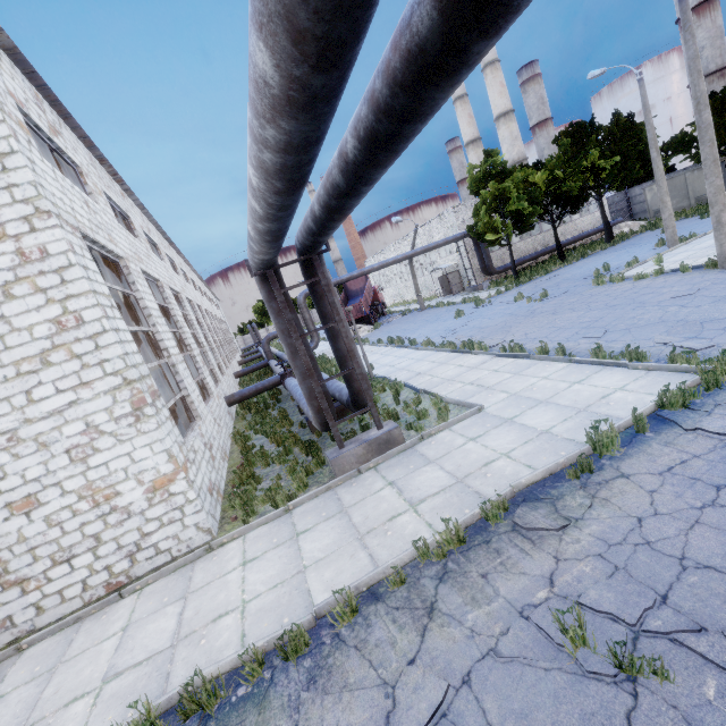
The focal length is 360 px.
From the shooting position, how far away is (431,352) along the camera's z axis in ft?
55.0

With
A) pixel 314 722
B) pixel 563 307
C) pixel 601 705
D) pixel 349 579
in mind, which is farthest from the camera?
pixel 563 307

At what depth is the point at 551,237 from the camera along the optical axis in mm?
37000

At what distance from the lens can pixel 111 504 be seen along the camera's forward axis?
707 cm

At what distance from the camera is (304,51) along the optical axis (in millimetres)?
1706

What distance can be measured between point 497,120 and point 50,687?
60420 millimetres

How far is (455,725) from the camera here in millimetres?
3135

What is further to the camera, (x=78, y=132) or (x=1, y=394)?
(x=78, y=132)

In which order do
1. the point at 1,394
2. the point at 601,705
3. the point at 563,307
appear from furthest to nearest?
1. the point at 563,307
2. the point at 1,394
3. the point at 601,705

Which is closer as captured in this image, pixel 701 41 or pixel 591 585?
pixel 591 585

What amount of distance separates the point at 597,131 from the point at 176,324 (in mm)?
34628

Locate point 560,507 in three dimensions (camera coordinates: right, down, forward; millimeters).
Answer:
(2744, 2005, 5031)

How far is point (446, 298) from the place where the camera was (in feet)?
120

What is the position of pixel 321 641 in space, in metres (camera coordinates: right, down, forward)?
(-0.50, 3.37, 4.39)

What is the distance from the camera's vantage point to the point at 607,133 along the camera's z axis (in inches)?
1105

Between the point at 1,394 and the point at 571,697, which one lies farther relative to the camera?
the point at 1,394

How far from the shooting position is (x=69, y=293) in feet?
21.7

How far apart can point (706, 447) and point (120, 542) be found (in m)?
10.1

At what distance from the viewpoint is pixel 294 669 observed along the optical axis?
417cm

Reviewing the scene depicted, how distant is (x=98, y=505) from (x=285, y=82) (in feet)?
26.6

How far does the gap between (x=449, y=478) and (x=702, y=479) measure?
3.46m

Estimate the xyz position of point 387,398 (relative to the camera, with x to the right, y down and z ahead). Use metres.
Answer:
(0.84, 1.23, 12.53)

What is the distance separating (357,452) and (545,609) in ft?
15.7
